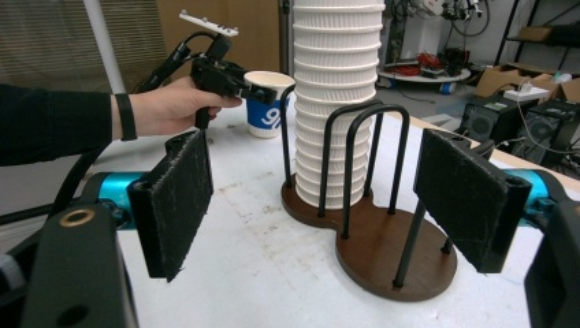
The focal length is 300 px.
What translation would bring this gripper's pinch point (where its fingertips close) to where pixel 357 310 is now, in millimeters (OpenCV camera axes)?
(44, 109, 119)

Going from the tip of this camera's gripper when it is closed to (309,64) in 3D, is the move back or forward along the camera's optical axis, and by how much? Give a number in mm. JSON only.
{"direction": "forward", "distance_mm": 142}

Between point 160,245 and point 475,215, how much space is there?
0.266ft

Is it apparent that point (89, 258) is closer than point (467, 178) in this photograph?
Yes

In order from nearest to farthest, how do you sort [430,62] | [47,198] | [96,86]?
[47,198], [96,86], [430,62]

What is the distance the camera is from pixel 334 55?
0.24 metres

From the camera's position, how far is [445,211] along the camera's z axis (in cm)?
9.3

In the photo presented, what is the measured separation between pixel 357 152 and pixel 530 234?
19.6cm

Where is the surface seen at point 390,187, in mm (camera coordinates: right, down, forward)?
(126, 31, 373)

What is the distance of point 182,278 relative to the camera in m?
0.26

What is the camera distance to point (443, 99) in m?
2.66

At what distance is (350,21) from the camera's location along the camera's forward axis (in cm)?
22.8

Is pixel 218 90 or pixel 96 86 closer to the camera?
pixel 218 90

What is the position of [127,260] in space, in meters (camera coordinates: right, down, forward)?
(-0.153, 0.092, 0.279)

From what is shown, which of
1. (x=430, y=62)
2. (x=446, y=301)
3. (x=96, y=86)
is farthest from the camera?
(x=430, y=62)

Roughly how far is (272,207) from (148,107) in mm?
217

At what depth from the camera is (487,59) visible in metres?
3.08

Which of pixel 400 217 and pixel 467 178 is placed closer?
pixel 467 178

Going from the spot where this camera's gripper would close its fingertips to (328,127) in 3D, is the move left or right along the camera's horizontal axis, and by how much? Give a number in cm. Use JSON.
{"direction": "right", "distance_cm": 2.5}

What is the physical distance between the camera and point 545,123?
1404 mm

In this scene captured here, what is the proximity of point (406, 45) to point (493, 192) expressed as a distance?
343.1 centimetres

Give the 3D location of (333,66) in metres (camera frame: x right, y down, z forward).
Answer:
(0.036, -0.081, 0.246)

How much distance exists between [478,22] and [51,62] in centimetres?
401.5

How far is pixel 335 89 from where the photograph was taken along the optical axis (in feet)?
0.84

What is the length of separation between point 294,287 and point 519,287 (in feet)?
0.62

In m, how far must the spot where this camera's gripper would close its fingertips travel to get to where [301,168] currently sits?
0.20

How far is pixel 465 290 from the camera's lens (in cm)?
24.5
